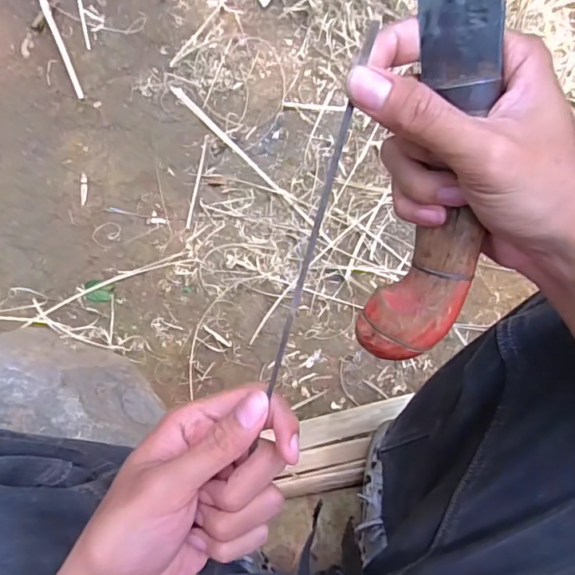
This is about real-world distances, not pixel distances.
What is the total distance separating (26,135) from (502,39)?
3.265ft

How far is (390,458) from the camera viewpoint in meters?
0.573

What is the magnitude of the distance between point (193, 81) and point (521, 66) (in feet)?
3.018

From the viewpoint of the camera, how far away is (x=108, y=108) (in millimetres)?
1009

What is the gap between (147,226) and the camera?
0.964 metres

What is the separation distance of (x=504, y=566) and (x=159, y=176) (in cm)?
86.2

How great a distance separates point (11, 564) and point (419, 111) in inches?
11.70

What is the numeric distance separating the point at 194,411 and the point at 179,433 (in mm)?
13

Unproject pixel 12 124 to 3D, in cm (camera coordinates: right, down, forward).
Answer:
(-52.5, -31.0, 99.3)

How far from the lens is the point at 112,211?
38.19 inches

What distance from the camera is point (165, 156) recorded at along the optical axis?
99.7 cm

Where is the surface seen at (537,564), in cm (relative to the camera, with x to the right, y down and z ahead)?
(17.0, 18.9, 33.0)

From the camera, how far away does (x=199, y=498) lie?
0.781 ft

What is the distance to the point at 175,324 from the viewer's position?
92.9cm

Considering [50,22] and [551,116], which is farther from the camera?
[50,22]

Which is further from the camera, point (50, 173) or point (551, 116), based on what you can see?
point (50, 173)

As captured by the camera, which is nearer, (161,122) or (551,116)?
(551,116)

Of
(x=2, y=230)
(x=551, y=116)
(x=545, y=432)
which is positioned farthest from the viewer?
(x=2, y=230)

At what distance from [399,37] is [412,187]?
0.061 m

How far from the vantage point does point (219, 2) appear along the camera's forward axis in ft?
3.465

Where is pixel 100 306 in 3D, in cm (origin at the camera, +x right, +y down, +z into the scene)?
(-33.8, 3.7, 92.6)

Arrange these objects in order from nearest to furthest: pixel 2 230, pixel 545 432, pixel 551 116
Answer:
pixel 551 116, pixel 545 432, pixel 2 230

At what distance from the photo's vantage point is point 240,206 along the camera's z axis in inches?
38.69
